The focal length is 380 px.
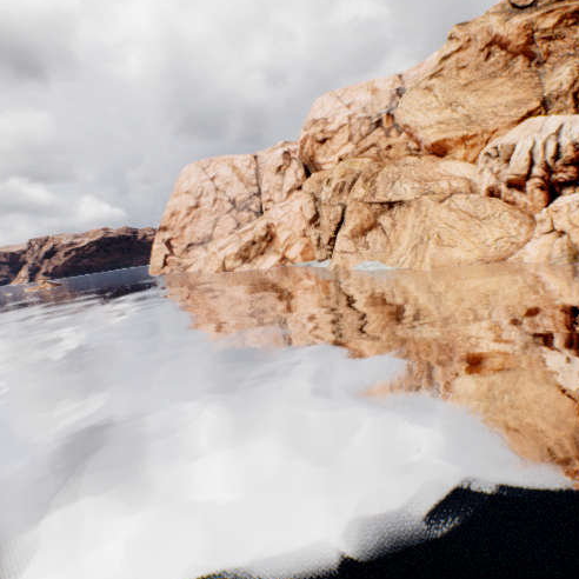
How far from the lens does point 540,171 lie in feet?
125

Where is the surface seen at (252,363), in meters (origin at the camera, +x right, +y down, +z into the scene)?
(-1.86, 3.43, 18.25)

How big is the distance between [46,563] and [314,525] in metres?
5.58

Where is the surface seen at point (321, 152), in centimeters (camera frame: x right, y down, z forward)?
(591, -2629, 7051)

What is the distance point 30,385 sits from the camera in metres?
18.7

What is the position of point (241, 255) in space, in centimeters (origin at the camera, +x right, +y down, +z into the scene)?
(-869, -615, 6593)

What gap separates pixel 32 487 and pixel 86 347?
1616 centimetres

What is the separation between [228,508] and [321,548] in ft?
7.72

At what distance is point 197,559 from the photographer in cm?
767

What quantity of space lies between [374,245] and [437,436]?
3930 cm

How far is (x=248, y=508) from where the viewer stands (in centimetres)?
890

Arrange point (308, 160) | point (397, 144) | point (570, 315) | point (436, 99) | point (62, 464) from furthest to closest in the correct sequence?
point (308, 160)
point (397, 144)
point (436, 99)
point (570, 315)
point (62, 464)

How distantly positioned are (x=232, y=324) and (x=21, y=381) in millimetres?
12779

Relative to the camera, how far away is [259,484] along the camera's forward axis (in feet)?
31.8

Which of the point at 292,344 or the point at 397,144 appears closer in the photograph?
the point at 292,344

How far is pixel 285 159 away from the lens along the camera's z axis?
76540mm

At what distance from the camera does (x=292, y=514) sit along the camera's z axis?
28.3ft

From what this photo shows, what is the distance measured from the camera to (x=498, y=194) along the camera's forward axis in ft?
144

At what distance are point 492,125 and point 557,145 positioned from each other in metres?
9.34

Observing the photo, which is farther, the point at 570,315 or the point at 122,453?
the point at 570,315

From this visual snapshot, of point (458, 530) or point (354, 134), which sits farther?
point (354, 134)

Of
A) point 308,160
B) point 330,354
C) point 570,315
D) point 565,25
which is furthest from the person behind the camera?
point 308,160

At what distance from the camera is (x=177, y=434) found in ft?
40.7
